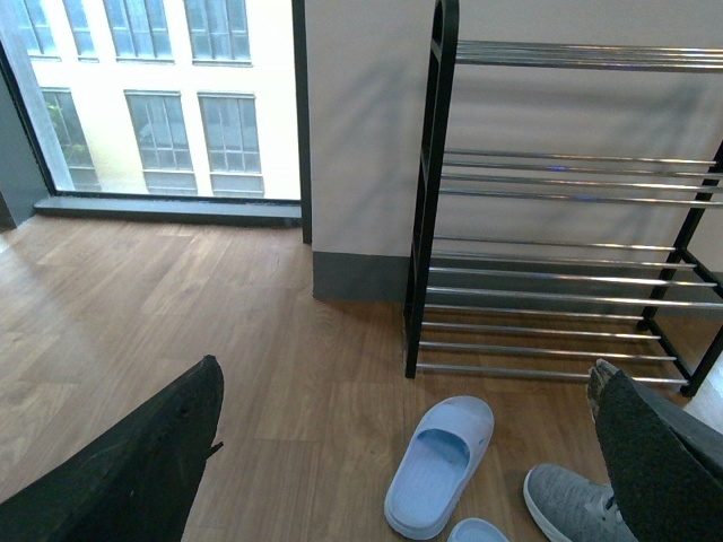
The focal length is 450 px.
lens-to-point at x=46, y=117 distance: 1425 millimetres
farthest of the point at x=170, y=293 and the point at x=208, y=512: the point at x=170, y=293
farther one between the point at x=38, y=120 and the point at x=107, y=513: the point at x=38, y=120
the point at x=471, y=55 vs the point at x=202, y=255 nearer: the point at x=471, y=55
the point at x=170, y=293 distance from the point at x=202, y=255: 181 millimetres
